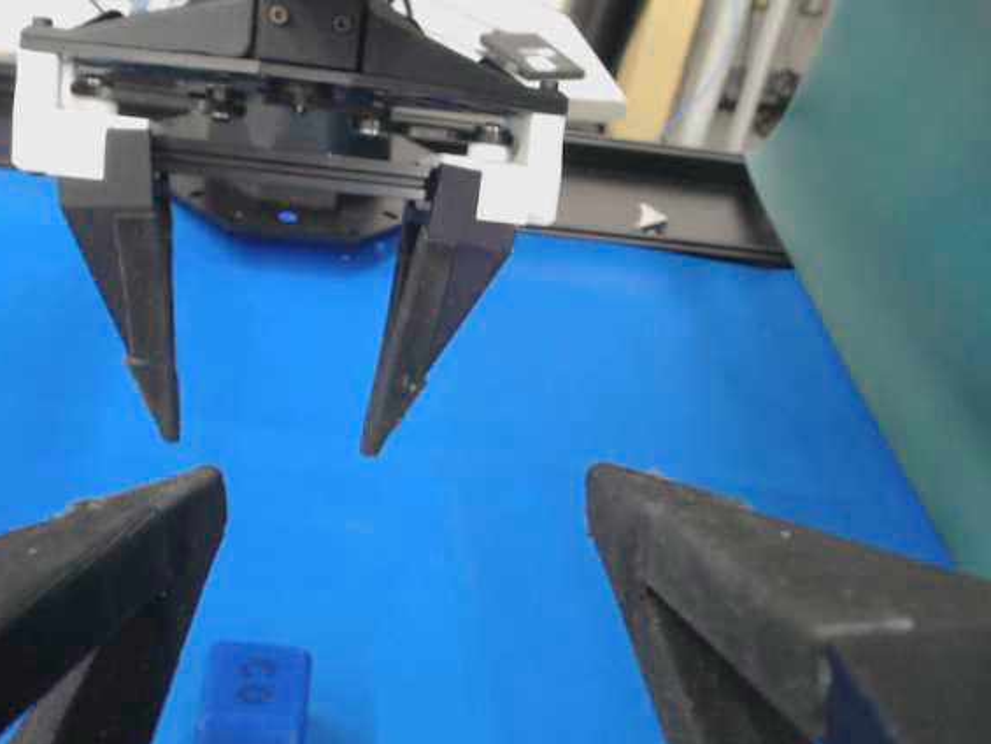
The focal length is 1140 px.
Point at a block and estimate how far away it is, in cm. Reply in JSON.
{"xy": [253, 713], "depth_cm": 39.5}
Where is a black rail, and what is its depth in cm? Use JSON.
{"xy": [693, 174], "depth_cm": 94.4}
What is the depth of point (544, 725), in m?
0.467
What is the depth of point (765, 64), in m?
2.637
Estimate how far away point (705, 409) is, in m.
0.669
